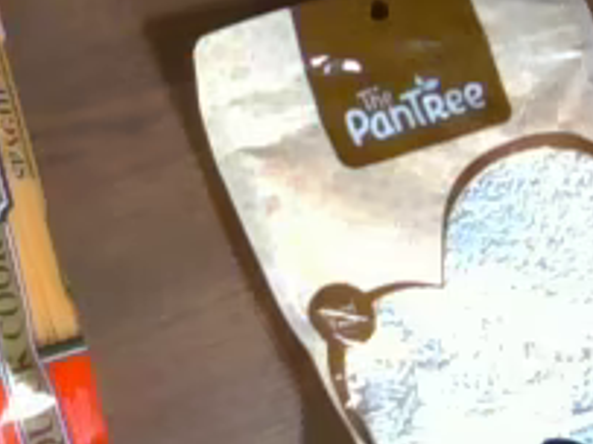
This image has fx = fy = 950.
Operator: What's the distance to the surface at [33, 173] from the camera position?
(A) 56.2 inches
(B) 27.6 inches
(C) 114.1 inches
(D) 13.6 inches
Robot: D
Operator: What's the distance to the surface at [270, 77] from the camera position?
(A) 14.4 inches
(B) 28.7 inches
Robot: A
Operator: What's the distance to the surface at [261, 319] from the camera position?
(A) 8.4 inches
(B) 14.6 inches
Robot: B
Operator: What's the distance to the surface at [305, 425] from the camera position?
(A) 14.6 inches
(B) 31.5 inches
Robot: A
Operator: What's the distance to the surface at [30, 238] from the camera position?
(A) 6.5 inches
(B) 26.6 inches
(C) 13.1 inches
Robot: C
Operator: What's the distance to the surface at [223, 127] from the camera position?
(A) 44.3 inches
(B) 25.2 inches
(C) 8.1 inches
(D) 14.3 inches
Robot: D
